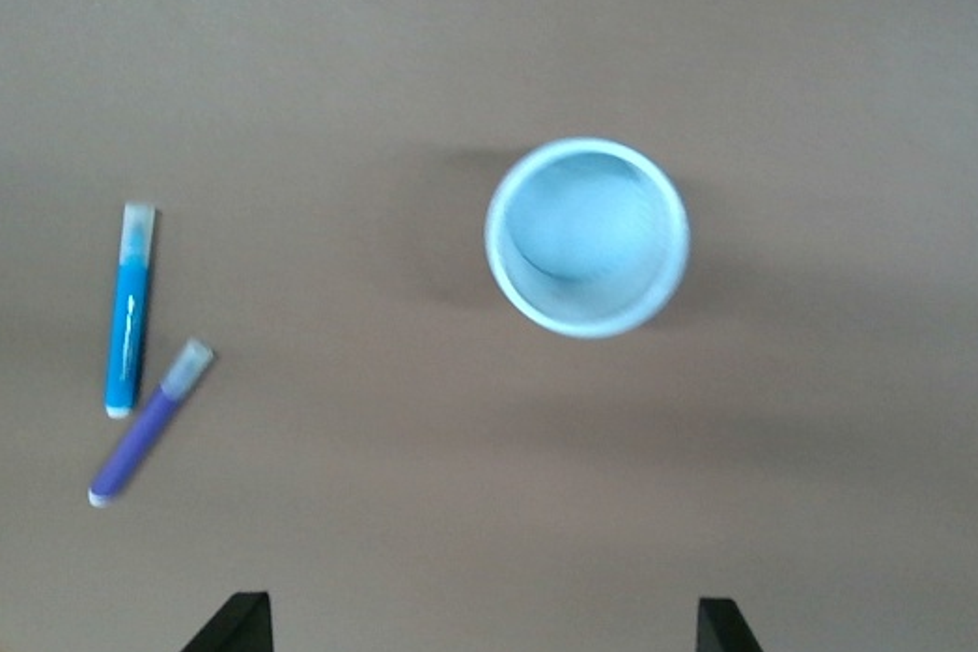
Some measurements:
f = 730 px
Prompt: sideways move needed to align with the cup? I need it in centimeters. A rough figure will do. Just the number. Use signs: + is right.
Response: 4

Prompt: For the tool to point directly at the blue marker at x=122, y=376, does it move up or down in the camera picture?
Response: up

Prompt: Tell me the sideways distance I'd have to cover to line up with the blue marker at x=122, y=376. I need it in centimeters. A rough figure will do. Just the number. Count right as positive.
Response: -24

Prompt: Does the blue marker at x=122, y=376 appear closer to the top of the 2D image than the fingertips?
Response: yes

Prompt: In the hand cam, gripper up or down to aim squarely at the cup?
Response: up

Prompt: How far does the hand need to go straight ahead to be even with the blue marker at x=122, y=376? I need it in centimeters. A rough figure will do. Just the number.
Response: 28

